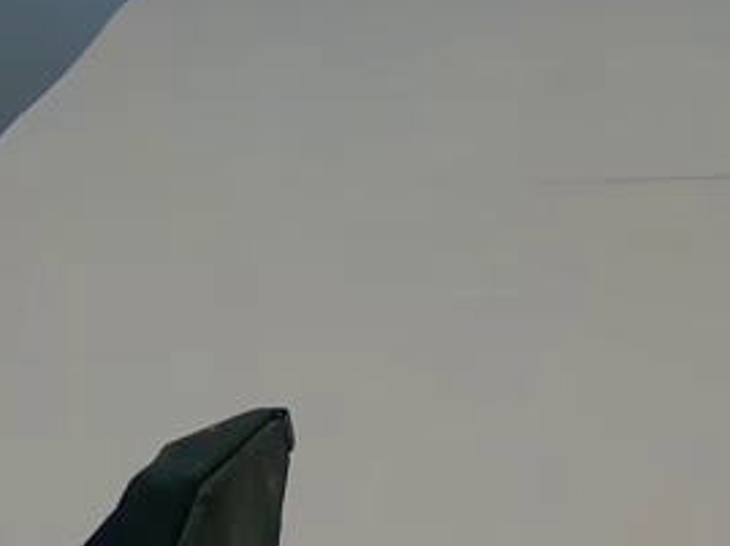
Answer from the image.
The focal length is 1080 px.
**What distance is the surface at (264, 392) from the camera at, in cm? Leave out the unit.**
33.5

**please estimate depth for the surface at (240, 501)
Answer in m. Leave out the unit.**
0.109

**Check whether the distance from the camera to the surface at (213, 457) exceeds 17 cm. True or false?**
False

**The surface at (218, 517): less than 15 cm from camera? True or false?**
True

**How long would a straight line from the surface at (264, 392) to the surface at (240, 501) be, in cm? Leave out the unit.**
22.7

